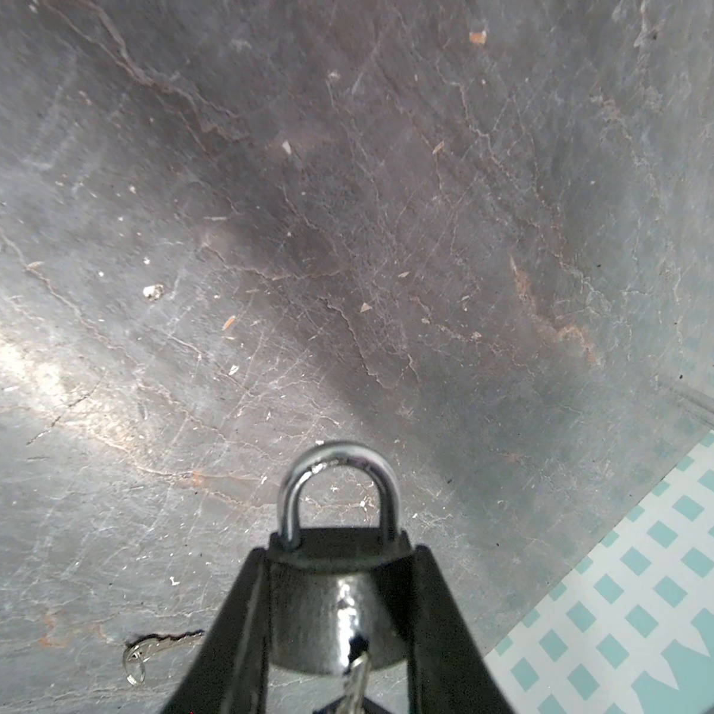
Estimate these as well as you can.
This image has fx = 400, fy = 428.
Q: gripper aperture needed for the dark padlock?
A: The breadth of the dark padlock is about 3.1 centimeters.
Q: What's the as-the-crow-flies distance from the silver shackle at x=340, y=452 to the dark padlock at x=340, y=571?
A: The straight-line distance between the silver shackle at x=340, y=452 and the dark padlock at x=340, y=571 is 2.2 centimeters.
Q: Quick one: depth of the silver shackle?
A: The range from the camera to the silver shackle is 8.3 centimeters.
